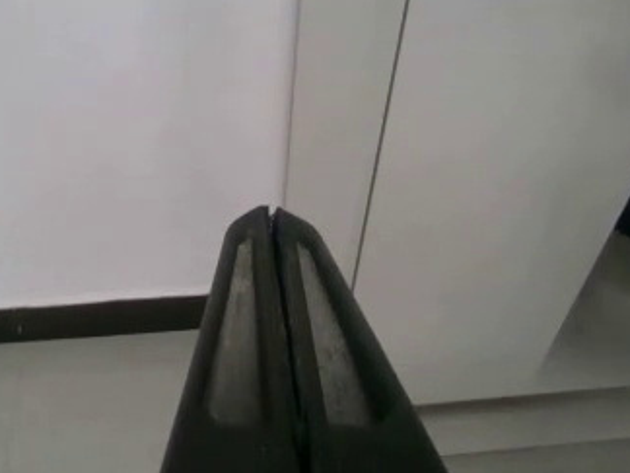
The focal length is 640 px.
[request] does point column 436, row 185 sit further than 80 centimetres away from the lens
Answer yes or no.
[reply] no
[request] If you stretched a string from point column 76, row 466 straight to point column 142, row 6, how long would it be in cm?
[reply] 51.2 centimetres
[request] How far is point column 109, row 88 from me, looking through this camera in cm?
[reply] 62.6 centimetres
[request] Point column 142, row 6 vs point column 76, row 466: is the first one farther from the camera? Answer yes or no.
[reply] no
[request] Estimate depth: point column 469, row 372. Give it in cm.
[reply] 68.4 centimetres
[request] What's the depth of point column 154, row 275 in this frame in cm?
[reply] 78.8 centimetres
